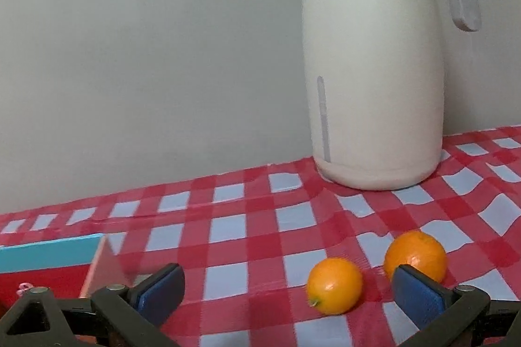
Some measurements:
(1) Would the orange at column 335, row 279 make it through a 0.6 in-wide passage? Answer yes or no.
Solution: No.
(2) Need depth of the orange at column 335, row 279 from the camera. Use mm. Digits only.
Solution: 184
